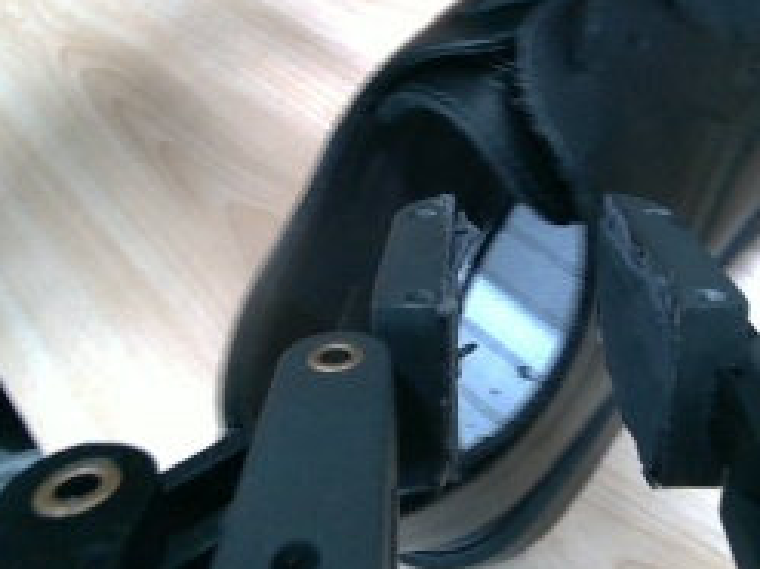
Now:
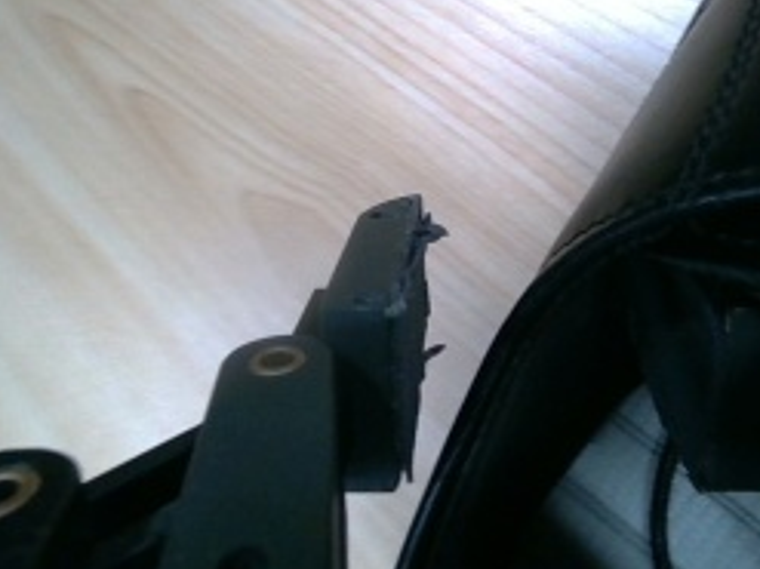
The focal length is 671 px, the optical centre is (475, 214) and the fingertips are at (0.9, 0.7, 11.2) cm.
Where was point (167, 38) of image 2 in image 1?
[191, 111]
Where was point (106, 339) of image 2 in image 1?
[117, 311]
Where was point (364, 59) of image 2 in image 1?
[316, 120]
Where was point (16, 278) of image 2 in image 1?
[58, 274]
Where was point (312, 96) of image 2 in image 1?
[280, 143]
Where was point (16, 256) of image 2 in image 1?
[61, 259]
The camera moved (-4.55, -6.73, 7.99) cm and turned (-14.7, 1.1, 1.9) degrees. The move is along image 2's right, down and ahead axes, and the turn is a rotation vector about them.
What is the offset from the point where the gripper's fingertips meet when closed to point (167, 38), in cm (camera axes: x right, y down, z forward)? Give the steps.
In image 1: (191, 111)
Lens distortion: small
Without the rotation = (191, 111) rotated by (14.7, -1.1, -1.9) degrees = (147, -68)
Disparity in y = -68 - 38 = -106 px
Pixels from centre = -68 - 214 = -282 px
Depth = (focal length · move down - pixels from centre · move ahead) / disparity = (671 · (-6.73) - (-282) · 7.99) / (-106) = (-4515.83 - (-2253.18)) / (-106) = -2262.65 / (-106) = 21.3 cm
Right of the camera = (x - centre x) · depth / focal length = (167 - 475) · 21.3 / 671 = -9.8 cm
Down from the camera = (y - centre y) · depth / focal length = (38 - 214) · 21.3 / 671 = -5.6 cm
From the fingertips = (right, down, depth) - fingertips = (-9.8, -5.6, 21.3) - (0.9, 0.7, 11.2) = (-10.7, -6.3, 10.1) cm
If I closed now, would that point be between the fingertips? no
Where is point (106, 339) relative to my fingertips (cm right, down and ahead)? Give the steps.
In image 1: (117, 311)
Lens distortion: small
Without the rotation = (117, 311) rotated by (14.7, -1.1, -1.9) degrees = (103, 150)
Disparity in y = 150 - 339 = -189 px
Pixels from centre = 150 - 214 = -64 px
Depth = (focal length · move down - pixels from centre · move ahead) / disparity = (671 · (-6.73) - (-64) · 7.99) / (-189) = (-4515.83 - (-511.36)) / (-189) = -4004.47 / (-189) = 21.2 cm
Right of the camera ≈ -11.8 cm
Down from the camera ≈ 4.0 cm
From the fingertips = (right, down, depth) - fingertips = (-11.8, 4.0, 21.2) - (0.9, 0.7, 11.2) = (-12.7, 3.3, 10.0) cm
If I closed now, would that point be between the fingertips? no
